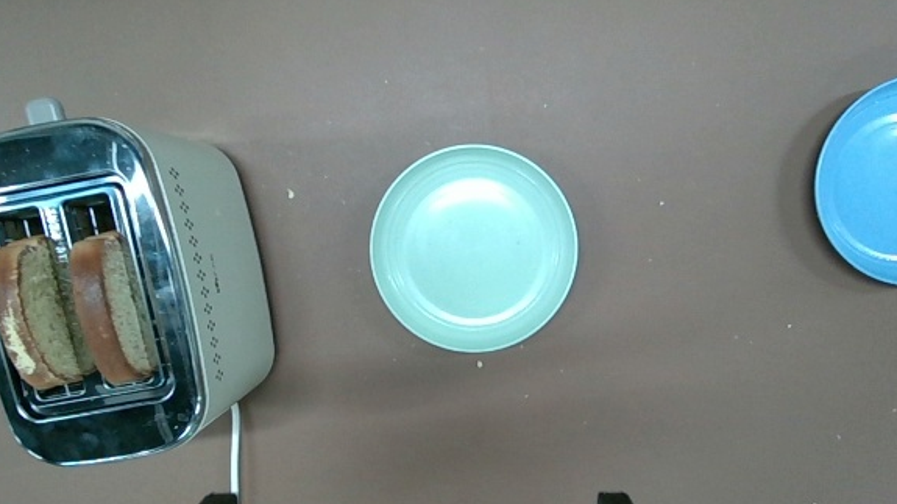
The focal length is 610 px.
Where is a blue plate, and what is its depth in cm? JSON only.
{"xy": [885, 164], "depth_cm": 57.4}
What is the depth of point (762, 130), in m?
0.581
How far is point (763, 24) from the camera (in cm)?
57.0
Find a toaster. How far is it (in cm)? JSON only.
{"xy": [67, 180], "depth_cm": 41.7}
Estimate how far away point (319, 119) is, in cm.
58.9
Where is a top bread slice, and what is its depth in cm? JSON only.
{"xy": [113, 312], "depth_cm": 40.0}
